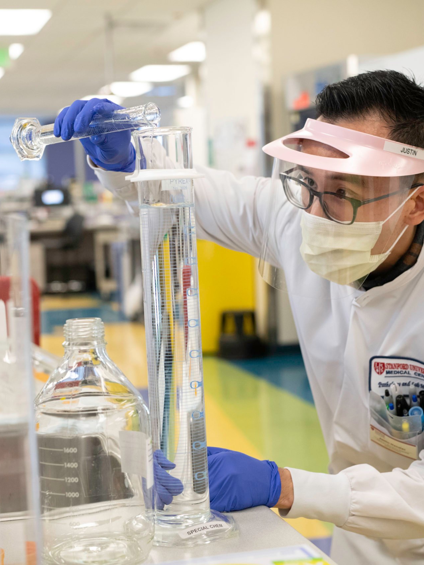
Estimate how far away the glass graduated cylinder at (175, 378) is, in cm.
73.0
